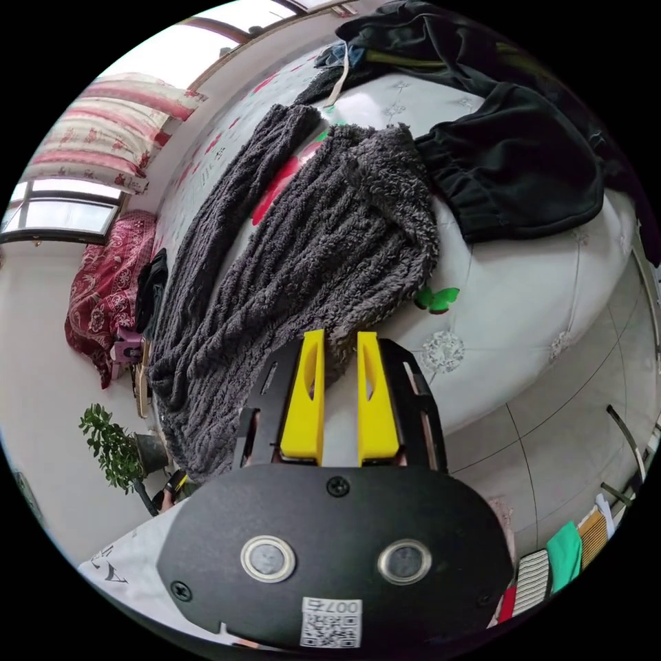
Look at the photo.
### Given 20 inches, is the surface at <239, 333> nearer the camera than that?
Yes.

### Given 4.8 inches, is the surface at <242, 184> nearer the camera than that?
No.

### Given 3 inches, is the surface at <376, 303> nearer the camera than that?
No.

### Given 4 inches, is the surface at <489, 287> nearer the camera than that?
No.

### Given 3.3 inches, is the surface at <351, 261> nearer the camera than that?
No.

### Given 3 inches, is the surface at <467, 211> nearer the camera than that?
No.

